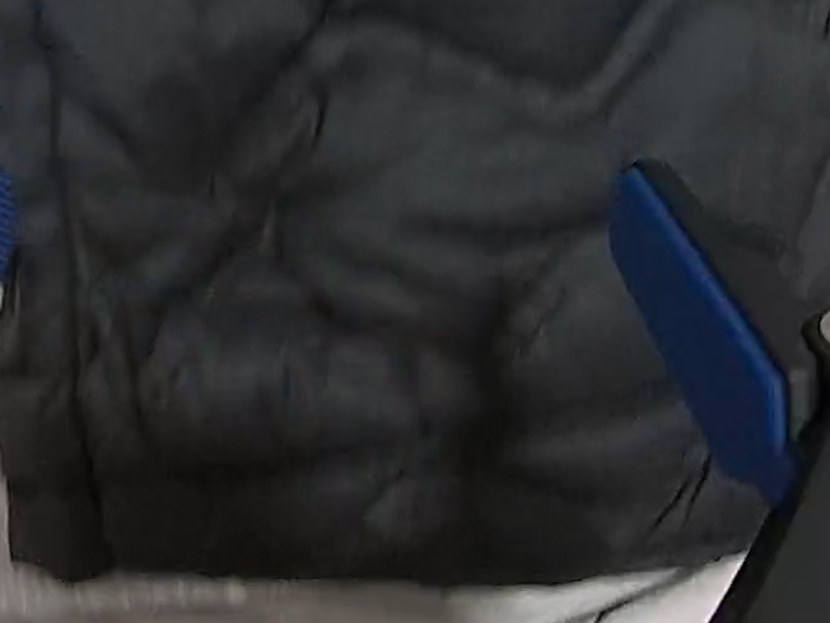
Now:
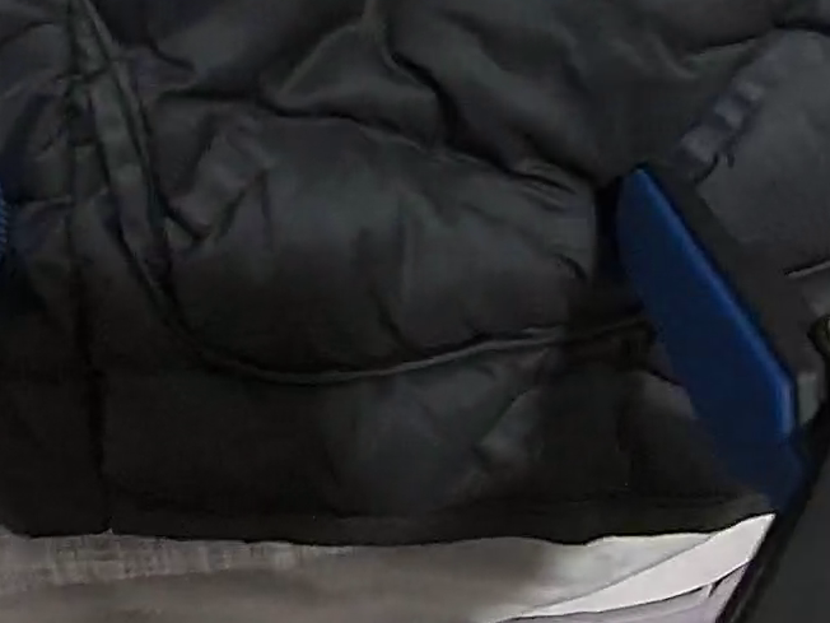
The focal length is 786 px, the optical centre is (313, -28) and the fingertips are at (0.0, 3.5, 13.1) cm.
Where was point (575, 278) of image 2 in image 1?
[423, 407]
